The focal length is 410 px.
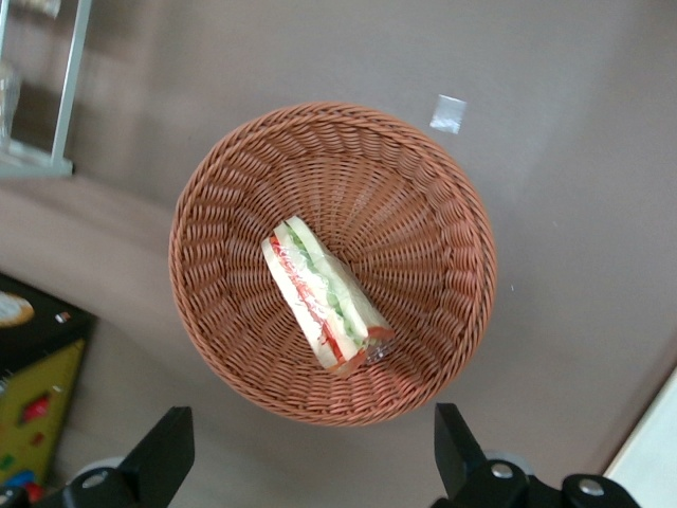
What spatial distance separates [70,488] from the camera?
9.8 centimetres

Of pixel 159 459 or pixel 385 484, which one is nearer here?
pixel 159 459

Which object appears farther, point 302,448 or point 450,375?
point 302,448

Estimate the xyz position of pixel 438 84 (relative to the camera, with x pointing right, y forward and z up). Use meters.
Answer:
(0.088, 0.373, 0.161)

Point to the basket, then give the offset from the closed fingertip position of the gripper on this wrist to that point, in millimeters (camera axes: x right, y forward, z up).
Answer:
[227, 180], offset (-92, 213, 126)

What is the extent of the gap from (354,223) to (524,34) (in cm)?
22.2

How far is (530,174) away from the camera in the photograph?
37.8 centimetres

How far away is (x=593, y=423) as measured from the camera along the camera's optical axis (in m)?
0.42

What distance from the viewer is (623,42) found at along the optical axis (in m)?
0.35

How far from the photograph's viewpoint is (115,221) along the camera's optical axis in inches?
17.29

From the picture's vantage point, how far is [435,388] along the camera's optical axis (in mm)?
369

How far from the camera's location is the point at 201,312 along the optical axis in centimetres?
39.7

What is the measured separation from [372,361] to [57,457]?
425mm

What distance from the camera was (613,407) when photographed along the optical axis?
0.41 m

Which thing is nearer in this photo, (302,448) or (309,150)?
(309,150)

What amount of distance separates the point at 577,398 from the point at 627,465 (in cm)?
8.7

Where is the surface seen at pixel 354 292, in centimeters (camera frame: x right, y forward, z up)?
(1.1, 33.5, -2.6)

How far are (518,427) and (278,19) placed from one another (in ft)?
1.54
